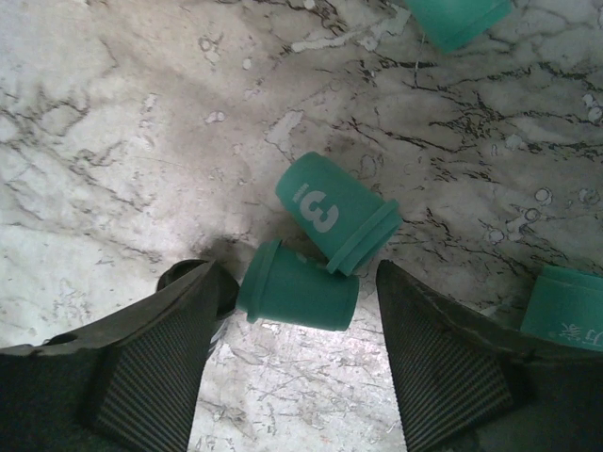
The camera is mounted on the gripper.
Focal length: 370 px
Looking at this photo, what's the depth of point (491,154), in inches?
It's about 5.5 inches away.

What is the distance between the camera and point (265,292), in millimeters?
About 139 millimeters.

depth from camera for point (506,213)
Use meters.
The camera is 0.144 meters from point (506,213).

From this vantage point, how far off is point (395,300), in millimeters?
About 117 millimeters from the camera.

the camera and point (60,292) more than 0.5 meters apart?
No.

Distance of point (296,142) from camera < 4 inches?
No.

